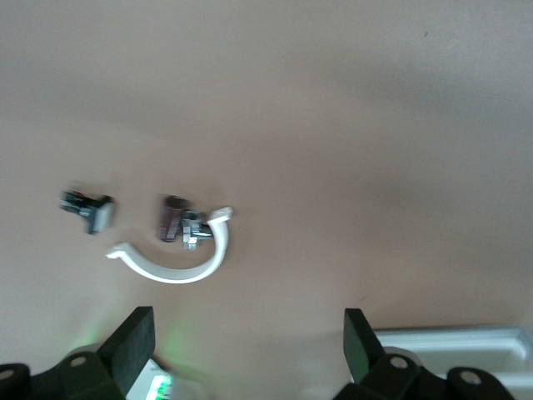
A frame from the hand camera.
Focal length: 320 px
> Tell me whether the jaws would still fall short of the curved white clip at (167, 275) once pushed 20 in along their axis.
no
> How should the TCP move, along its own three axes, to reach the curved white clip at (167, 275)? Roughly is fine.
You'd move 0.15 m to the left, 0.08 m down and 0.33 m forward.
